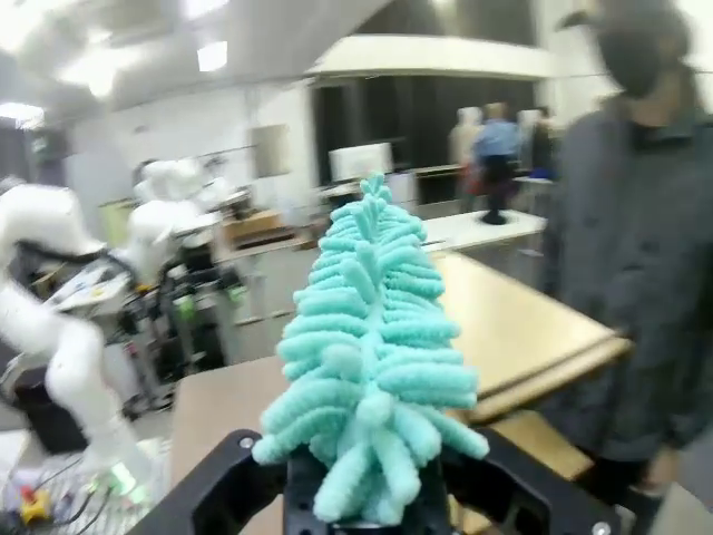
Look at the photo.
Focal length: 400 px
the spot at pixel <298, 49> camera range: 3797 millimetres.
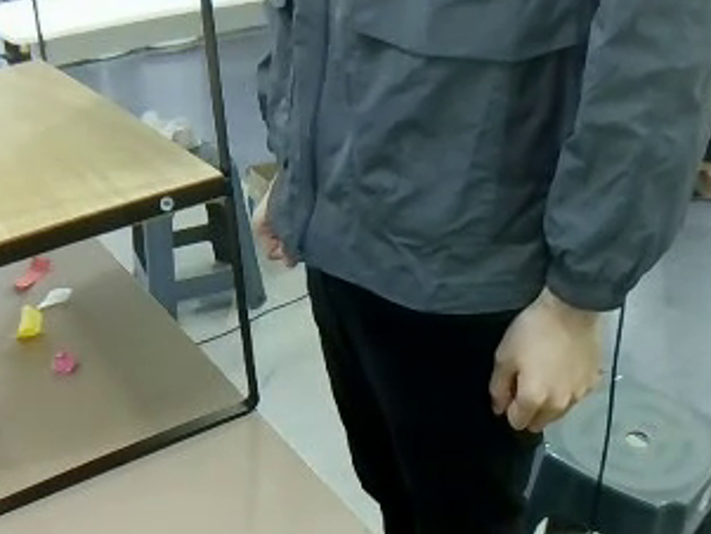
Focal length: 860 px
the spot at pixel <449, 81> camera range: 618 millimetres.
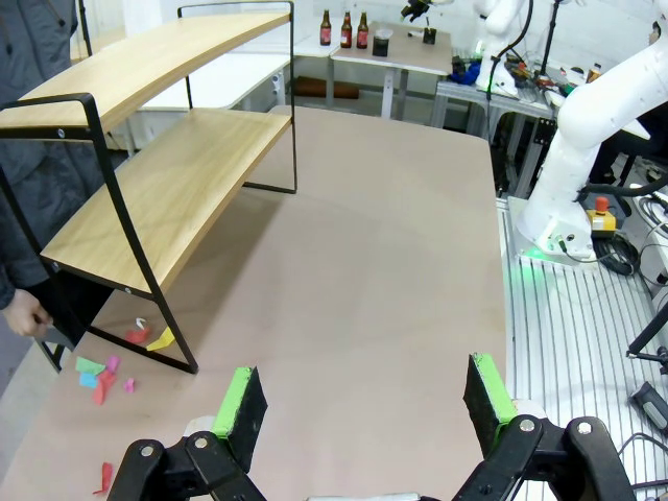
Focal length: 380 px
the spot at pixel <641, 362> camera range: 611 millimetres.
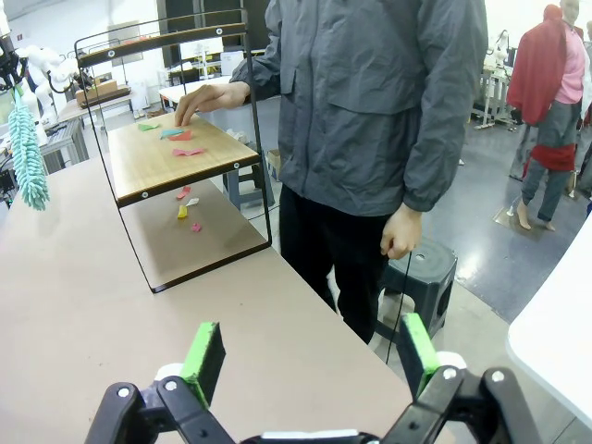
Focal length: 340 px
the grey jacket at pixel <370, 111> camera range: 522 millimetres.
